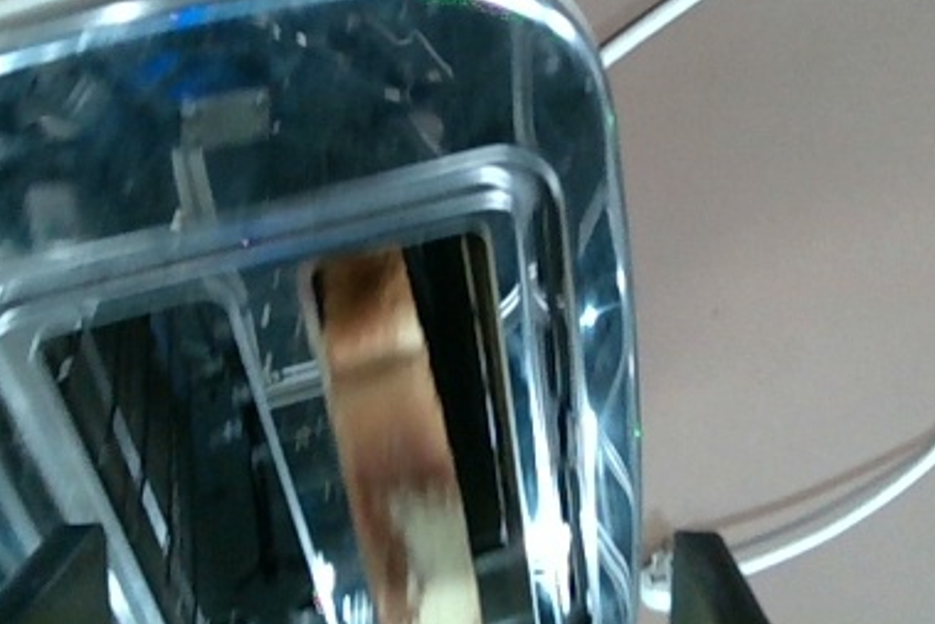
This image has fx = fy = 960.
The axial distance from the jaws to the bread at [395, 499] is 1.1 in.
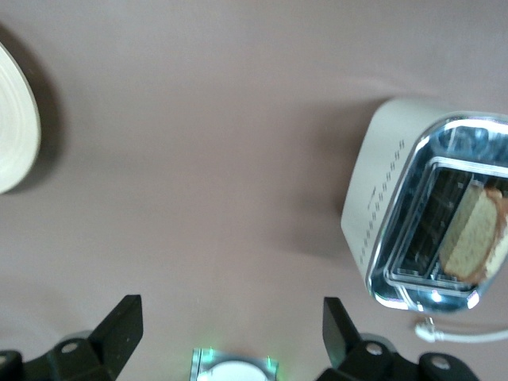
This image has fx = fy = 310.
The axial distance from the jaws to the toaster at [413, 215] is 7.2 in.
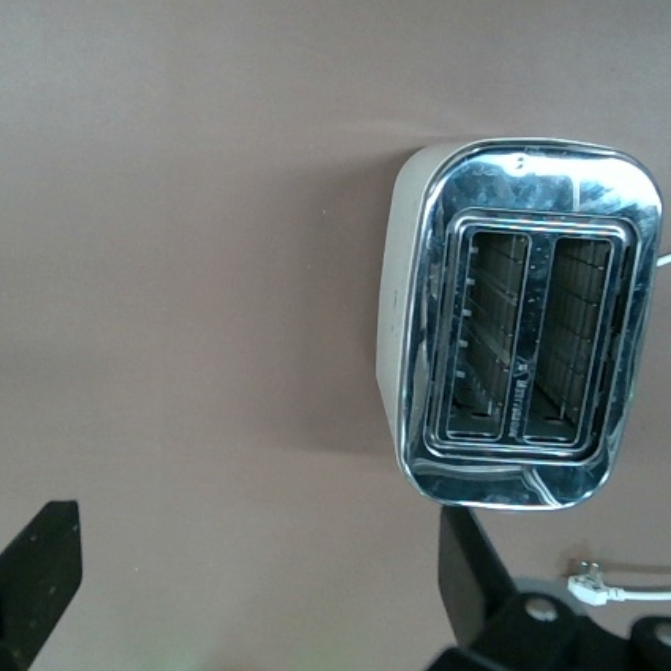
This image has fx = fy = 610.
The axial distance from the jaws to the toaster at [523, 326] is 9.1 in.
